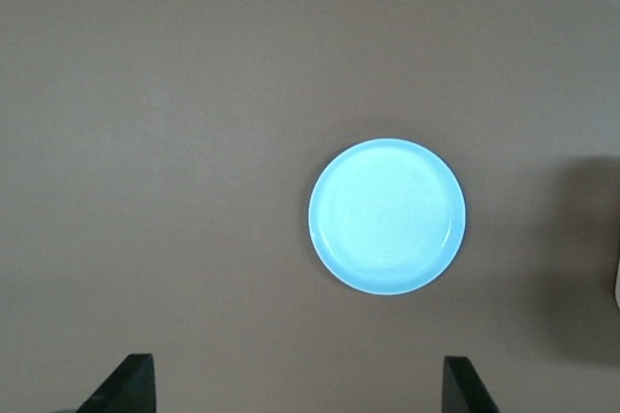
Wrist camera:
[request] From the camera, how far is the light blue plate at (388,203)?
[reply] About 59.3 centimeters
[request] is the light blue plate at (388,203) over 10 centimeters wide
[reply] Yes
